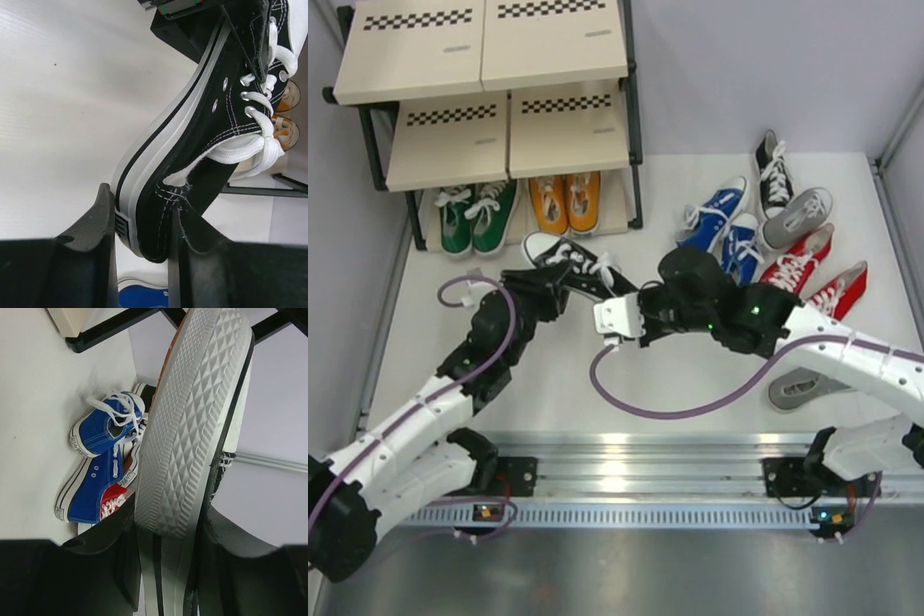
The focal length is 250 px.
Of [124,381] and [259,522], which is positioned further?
[259,522]

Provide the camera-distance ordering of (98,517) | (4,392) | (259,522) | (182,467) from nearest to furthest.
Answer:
(182,467) → (4,392) → (98,517) → (259,522)

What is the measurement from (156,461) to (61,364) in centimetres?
36.0

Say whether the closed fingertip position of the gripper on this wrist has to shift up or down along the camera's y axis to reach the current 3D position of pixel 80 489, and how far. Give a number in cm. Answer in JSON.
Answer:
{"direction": "down", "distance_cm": 2.9}

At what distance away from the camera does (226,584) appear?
2.20 inches

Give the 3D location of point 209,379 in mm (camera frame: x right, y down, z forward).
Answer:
(18, -26, 79)

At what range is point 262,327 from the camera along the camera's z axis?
0.36 m

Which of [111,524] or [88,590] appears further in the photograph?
[111,524]

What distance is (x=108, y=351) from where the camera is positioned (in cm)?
53.0

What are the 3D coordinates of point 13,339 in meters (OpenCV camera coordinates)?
(-0.159, -0.138, 0.289)

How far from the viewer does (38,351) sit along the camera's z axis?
329 mm

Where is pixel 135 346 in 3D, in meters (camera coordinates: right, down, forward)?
(-0.047, -0.298, 0.650)

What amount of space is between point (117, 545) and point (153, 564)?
0.105 ft

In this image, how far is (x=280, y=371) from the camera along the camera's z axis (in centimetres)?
59.6

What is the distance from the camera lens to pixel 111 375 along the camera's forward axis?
1.847 ft

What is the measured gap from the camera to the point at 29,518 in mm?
378

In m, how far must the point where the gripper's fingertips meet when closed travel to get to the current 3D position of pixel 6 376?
0.25

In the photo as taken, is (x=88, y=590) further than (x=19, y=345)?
No

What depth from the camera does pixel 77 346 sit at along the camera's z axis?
379 millimetres

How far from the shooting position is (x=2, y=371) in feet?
0.93

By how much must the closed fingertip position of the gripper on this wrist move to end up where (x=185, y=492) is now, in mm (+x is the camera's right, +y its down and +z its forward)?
(2, -9, -64)

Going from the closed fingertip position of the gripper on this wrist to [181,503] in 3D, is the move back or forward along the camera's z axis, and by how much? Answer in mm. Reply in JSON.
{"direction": "back", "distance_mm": 63}

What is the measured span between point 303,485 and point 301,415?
325 millimetres

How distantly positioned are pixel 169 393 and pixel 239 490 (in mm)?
894

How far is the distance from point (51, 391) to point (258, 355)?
466mm

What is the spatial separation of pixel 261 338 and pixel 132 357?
15.54 inches

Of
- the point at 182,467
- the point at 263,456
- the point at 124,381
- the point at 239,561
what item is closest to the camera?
the point at 239,561
